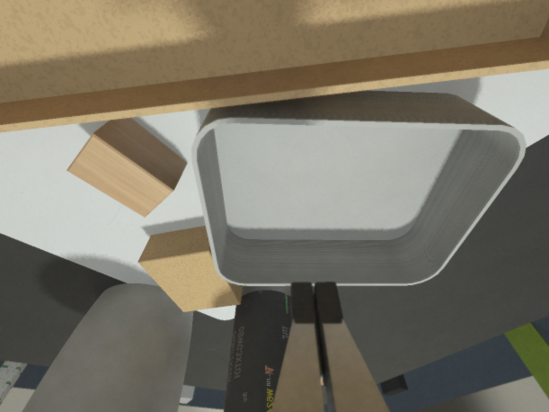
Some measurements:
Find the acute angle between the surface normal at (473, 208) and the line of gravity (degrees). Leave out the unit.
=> 90
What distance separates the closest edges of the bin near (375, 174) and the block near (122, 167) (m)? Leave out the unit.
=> 0.020
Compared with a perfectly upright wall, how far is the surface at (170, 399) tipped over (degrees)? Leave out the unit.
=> 1
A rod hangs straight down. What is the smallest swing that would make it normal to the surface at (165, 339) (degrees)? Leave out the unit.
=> 86
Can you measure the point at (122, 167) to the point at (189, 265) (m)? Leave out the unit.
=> 0.096
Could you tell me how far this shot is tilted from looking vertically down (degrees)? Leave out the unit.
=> 39
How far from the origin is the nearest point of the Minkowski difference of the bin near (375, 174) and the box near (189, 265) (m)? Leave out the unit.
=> 0.008
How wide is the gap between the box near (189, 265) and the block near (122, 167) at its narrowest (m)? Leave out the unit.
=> 0.045
